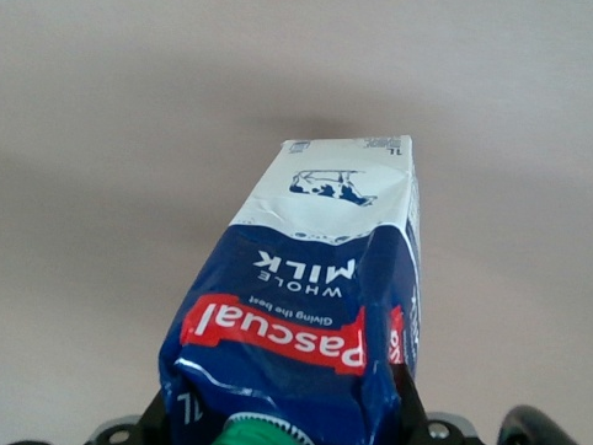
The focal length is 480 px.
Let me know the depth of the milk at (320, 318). 13.6 cm
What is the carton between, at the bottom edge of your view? Your black gripper's jaws
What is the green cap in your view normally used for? Closing the carton
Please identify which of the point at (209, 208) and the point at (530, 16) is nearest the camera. The point at (530, 16)
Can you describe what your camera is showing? An upside-down blue and white carton of Pascual whole milk with a green cap is at my black gripper, against a plain beige-grey background.
